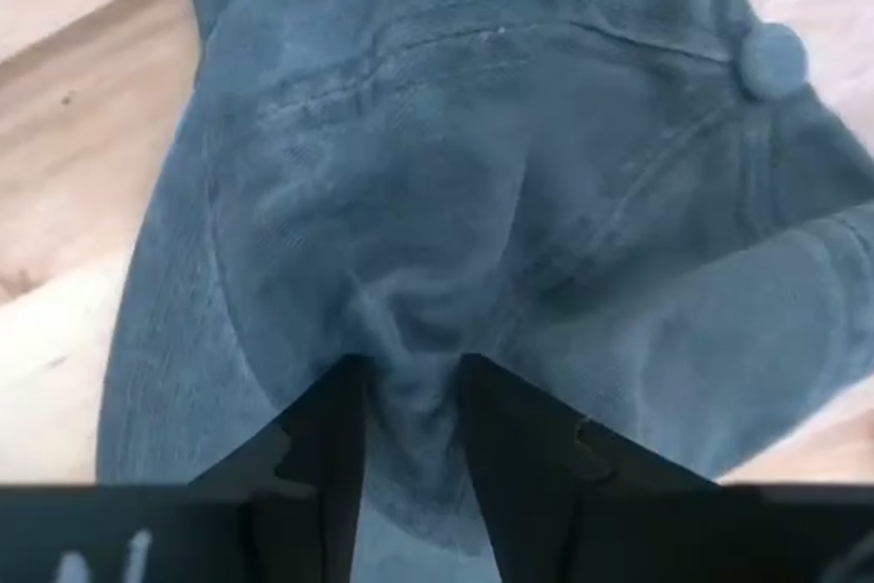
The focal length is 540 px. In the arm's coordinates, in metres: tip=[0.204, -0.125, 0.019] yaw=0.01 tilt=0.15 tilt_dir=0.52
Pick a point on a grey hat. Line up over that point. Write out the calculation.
Grey hat: at (530, 174)
Going straight down, the gripper lands at: (415, 383)
Gap right in the image ≈ 0.026 m
Gap up in the image ≈ 0.041 m
Image right, in the arm's axes = (cos(yaw), sin(yaw)) = (cos(0.01), sin(0.01)) = (1.000, 0.010)
Image up, in the arm's axes = (-sin(yaw), cos(yaw)) = (-0.010, 1.000)
Move = gap right × image right + gap up × image up = 0.026 × (1.000, 0.010) + 0.041 × (-0.010, 1.000) = (0.026, 0.041) m
Goal = tip + move = (0.204, -0.125) + (0.026, 0.041) = (0.230, -0.084) m
Distance to move = √(0.026² + 0.041²) = 0.049 m
Lined up already (within 0.02 m)? 0.049 ≥ 0.02, so no
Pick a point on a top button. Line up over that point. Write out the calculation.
Top button: at (773, 59)
Going straight down, the gripper lands at: (415, 383)
Gap right in the image ≈ 0.078 m
Gap up in the image ≈ 0.063 m
Image right, in the arm's axes = (cos(yaw), sin(yaw)) = (cos(0.01), sin(0.01)) = (1.000, 0.010)
Image up, in the arm's axes = (-sin(yaw), cos(yaw)) = (-0.010, 1.000)
Move = gap right × image right + gap up × image up = 0.078 × (1.000, 0.010) + 0.063 × (-0.010, 1.000) = (0.077, 0.064) m
Goal = tip + move = (0.204, -0.125) + (0.077, 0.064) = (0.281, -0.061) m
Distance to move = √(0.077² + 0.064²) = 0.100 m
Lined up already (within 0.02 m)? 0.100 ≥ 0.02, so no
